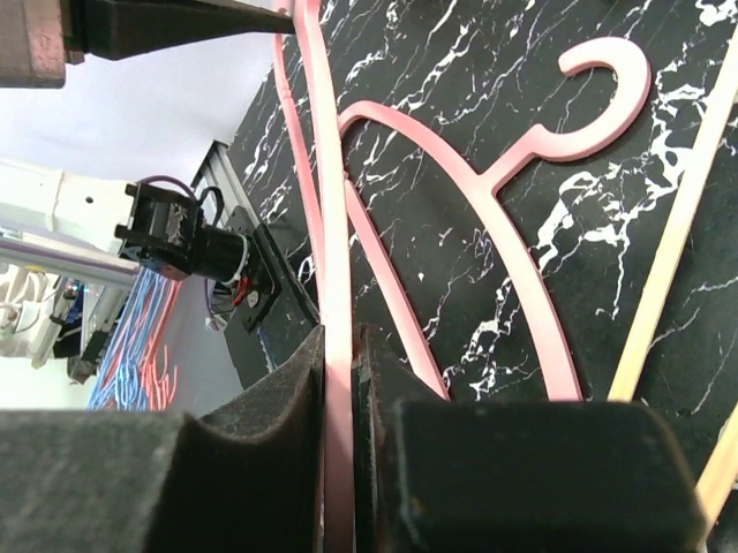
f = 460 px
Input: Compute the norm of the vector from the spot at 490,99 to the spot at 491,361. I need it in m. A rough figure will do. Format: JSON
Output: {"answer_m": 0.20}
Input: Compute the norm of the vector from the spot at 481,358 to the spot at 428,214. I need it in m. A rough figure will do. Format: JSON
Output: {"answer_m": 0.12}
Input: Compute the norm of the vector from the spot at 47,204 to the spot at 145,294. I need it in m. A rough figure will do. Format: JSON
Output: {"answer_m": 0.35}
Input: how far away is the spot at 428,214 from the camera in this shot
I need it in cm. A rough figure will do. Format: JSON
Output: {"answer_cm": 35}
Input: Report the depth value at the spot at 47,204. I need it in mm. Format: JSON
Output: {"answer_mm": 414}
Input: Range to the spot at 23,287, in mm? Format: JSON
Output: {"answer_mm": 1282}
